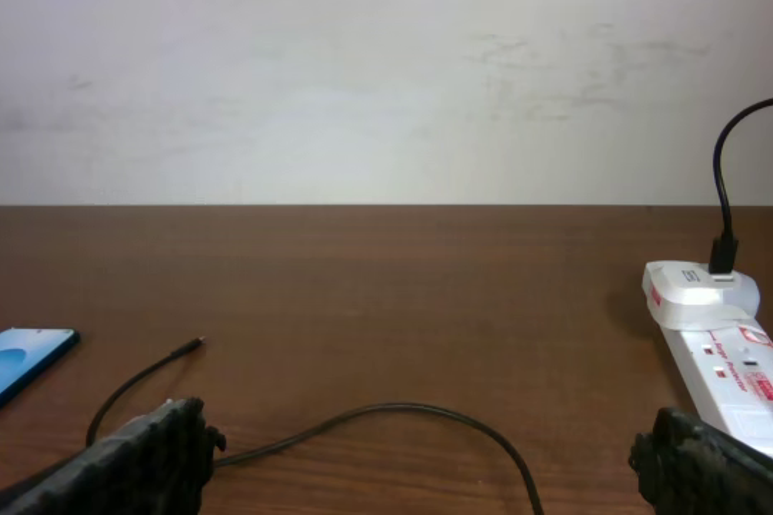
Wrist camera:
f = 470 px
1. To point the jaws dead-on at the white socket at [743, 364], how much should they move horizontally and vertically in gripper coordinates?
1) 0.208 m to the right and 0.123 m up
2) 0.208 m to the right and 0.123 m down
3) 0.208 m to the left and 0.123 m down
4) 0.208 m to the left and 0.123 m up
2
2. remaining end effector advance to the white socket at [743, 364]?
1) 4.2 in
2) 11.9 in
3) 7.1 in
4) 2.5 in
3
